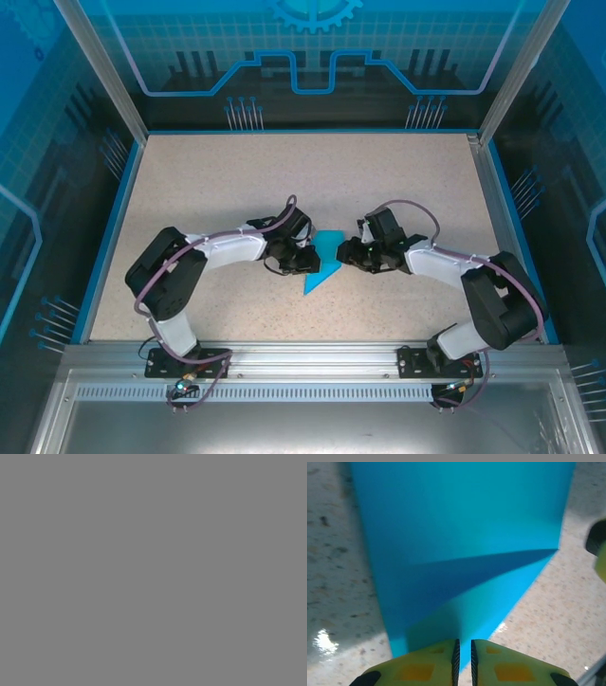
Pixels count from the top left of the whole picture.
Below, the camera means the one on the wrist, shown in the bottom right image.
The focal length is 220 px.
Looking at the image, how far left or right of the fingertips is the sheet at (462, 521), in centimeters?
Left by 0.2 cm
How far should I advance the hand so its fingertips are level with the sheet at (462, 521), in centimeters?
Approx. 3.7 cm
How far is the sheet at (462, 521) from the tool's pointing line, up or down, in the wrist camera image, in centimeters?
Up by 4.6 cm
